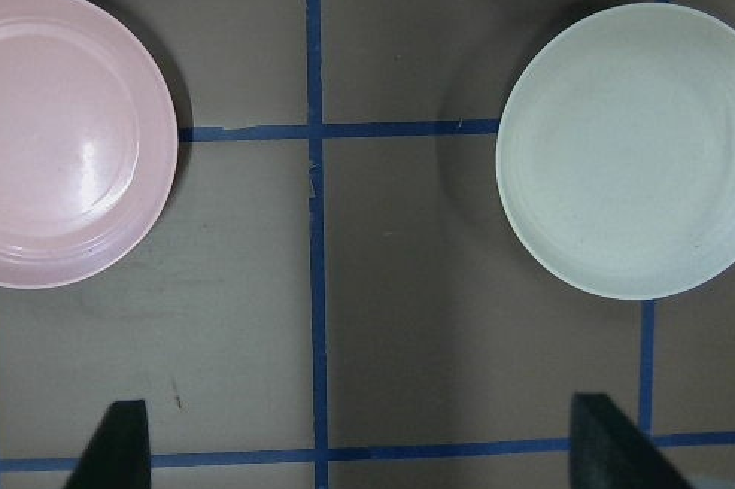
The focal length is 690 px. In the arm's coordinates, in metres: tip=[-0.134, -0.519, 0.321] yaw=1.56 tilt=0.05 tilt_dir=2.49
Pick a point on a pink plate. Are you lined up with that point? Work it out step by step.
Pink plate: pixel (26, 128)
Where the gripper would land: (307, 212)
Offset right in the image ≈ -0.194 m
Offset up in the image ≈ 0.063 m
Image right, in the arm's axes = (cos(yaw), sin(yaw)) = (cos(1.56), sin(1.56)) = (0.011, 1.000)
Image up, in the arm's axes = (-sin(yaw), cos(yaw)) = (-1.000, 0.011)
Move = offset right × image right + offset up × image up = -0.194 × (0.011, 1.000) + 0.063 × (-1.000, 0.011) = (-0.065, -0.193) m
New position = tip + move = (-0.134, -0.519) + (-0.065, -0.193) = (-0.199, -0.712) m
Distance to move = √((-0.065)² + (-0.193)²) = 0.204 m
Lined up (within 0.02 m)? 0.204 ≥ 0.02, so no
